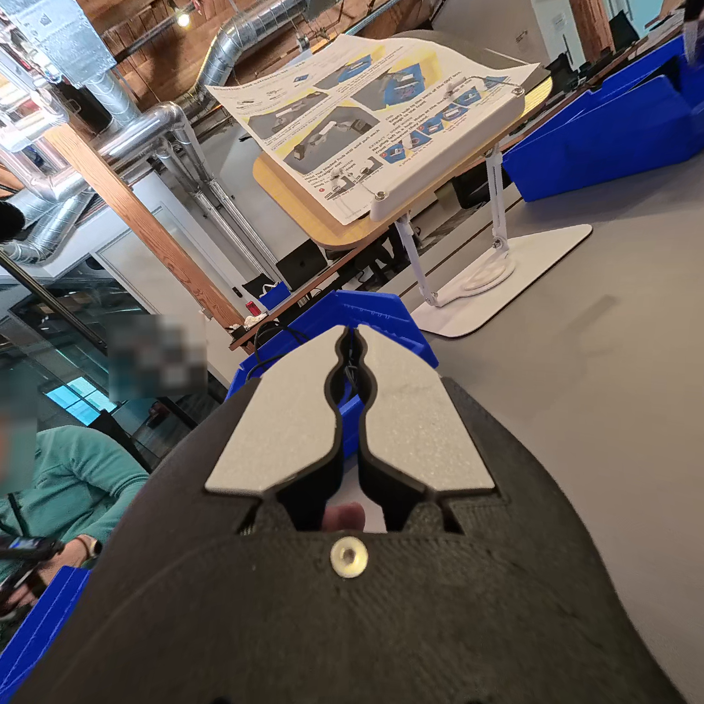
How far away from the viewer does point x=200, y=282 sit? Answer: It's about 2575 mm away.
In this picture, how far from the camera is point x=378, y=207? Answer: The depth is 311 mm.
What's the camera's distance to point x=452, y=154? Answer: Approximately 318 mm.
